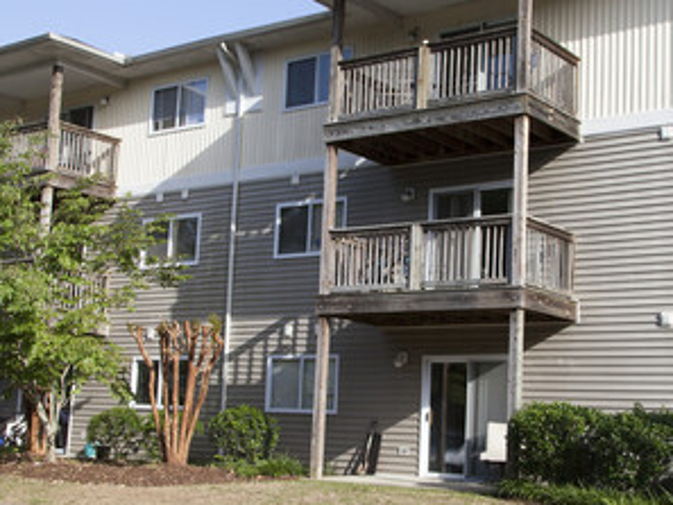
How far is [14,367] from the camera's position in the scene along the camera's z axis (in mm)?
19140

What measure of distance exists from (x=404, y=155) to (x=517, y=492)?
23.9 ft

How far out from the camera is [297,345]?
840 inches

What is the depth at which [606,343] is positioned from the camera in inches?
679

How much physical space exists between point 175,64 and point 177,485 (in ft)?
37.0

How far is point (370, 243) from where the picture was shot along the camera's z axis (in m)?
18.5

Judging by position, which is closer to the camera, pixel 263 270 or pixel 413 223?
pixel 413 223

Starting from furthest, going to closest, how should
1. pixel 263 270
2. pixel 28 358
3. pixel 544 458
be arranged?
pixel 263 270 → pixel 28 358 → pixel 544 458

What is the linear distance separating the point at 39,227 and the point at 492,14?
9.11 metres

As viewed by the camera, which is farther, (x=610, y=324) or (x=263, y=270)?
(x=263, y=270)

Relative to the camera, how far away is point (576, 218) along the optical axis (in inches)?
712

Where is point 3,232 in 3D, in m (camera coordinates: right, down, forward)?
(-5.73, -0.35, 18.74)

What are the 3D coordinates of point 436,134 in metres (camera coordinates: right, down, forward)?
(1.73, -2.03, 18.47)

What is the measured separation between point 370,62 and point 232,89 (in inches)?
207

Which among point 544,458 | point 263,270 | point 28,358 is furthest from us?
point 263,270

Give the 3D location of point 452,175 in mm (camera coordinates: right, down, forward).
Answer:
(2144, -1422, 19733)

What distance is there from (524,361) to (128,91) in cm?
1278

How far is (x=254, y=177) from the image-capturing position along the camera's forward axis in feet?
74.9

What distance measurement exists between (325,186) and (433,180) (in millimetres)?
2032

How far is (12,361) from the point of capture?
1908cm

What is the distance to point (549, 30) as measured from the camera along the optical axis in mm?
19066

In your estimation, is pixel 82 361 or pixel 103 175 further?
pixel 103 175

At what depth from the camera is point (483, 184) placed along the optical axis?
19.2m
